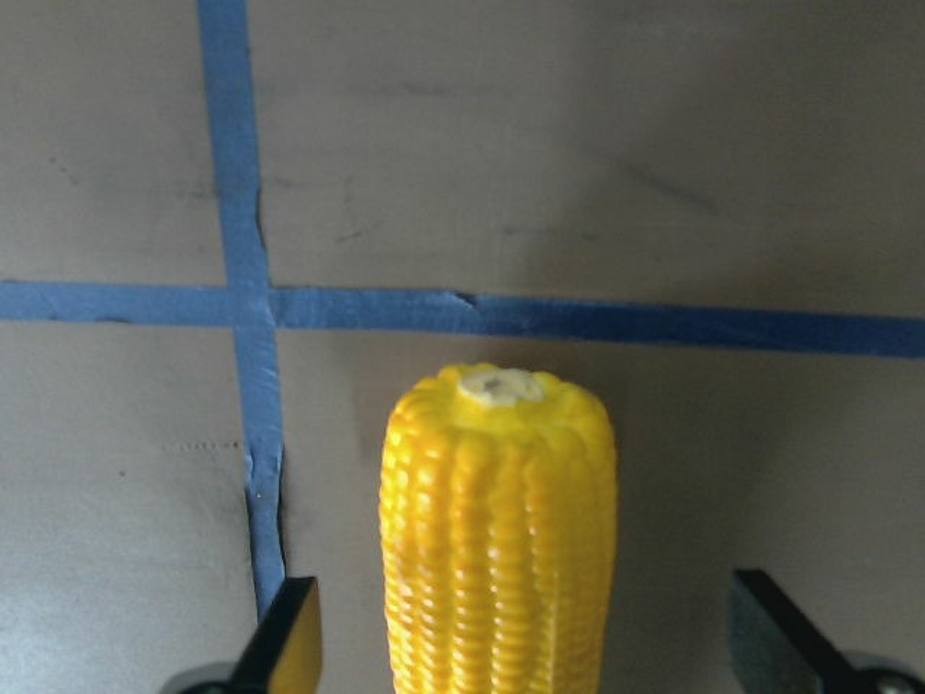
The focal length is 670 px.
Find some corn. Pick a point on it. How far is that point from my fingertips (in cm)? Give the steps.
Where the fingertips would meet: pixel (518, 589), depth: about 16.0 cm
Corn: pixel (499, 490), depth: about 12.6 cm
Ahead = object depth - fingertip depth = 12.6 - 16.0 = -3.4 cm
Right of the fingertips: about -0.6 cm
Down from the fingertips: about -3.1 cm
Total distance = sqrt(ahead^2 + right^2 + down^2) = sqrt((-3.4)^2 + (-0.6)^2 + (-3.1)^2) = 4.6 cm
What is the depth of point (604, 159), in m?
0.145
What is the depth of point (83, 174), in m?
0.151
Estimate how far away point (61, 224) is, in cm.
15.5
